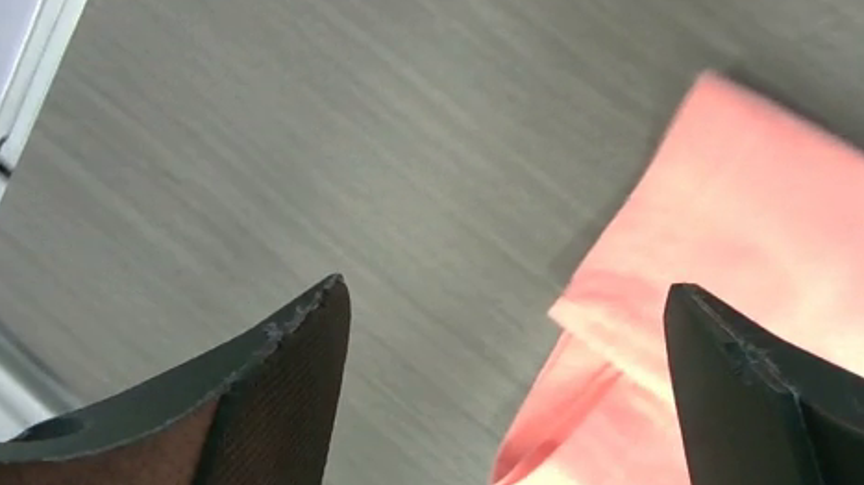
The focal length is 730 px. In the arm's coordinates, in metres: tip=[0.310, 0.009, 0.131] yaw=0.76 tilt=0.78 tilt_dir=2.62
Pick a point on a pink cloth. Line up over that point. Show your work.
Pink cloth: at (755, 208)
Where the gripper would land: (603, 219)
Error right in the picture ≈ 0.053 m
Error up in the picture ≈ 0.006 m
Picture right, in the arm's axes = (cos(yaw), sin(yaw)) = (cos(0.76), sin(0.76)) = (0.725, 0.689)
Picture up, in the arm's axes = (-sin(yaw), cos(yaw)) = (-0.689, 0.725)
Move = error right × picture right + error up × picture up = 0.053 × (0.725, 0.689) + 0.006 × (-0.689, 0.725) = (0.034, 0.041) m
New position = tip + move = (0.310, 0.009) + (0.034, 0.041) = (0.344, 0.050) m
Distance to move = √(0.034² + 0.041²) = 0.053 m
Lined up before moving (within 0.02 m)? 0.053 ≥ 0.02, so no
